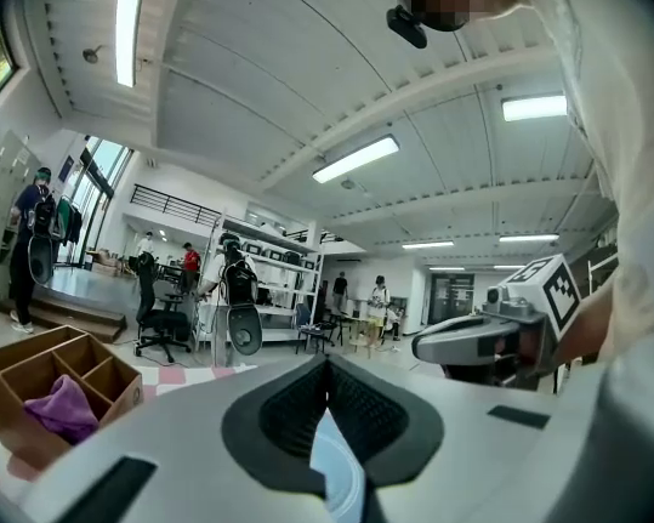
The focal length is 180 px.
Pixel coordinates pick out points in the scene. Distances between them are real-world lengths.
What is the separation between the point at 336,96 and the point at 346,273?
15.416 feet

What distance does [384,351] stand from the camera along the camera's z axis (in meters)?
3.653

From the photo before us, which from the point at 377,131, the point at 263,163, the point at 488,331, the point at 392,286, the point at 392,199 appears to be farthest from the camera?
the point at 392,286

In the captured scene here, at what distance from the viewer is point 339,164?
204.3 cm

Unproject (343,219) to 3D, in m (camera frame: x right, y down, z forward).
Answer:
(0.400, -1.007, 4.251)

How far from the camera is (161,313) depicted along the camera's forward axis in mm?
1629

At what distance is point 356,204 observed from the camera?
364.7cm

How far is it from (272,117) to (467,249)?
5.806 metres

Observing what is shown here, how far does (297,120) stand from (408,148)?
4.530 feet

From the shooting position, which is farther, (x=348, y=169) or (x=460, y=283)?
(x=460, y=283)

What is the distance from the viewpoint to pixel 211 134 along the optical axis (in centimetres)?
201.1

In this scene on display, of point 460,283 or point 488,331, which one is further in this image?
point 460,283

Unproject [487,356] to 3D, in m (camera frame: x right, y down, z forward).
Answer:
(0.139, 0.082, 0.118)

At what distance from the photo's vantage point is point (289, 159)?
2.496 m

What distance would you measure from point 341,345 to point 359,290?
212.8cm

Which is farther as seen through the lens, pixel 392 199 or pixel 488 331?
pixel 392 199

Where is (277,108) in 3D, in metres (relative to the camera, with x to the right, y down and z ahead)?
(-0.550, -1.707, 1.659)

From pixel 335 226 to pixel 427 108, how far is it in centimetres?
326.3

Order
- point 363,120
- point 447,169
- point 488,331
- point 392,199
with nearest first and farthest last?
1. point 488,331
2. point 363,120
3. point 447,169
4. point 392,199

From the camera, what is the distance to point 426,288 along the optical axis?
5.392 m

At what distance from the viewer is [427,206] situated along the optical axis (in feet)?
9.578

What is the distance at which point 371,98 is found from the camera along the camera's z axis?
4.686 feet

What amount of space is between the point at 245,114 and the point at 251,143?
0.524 metres
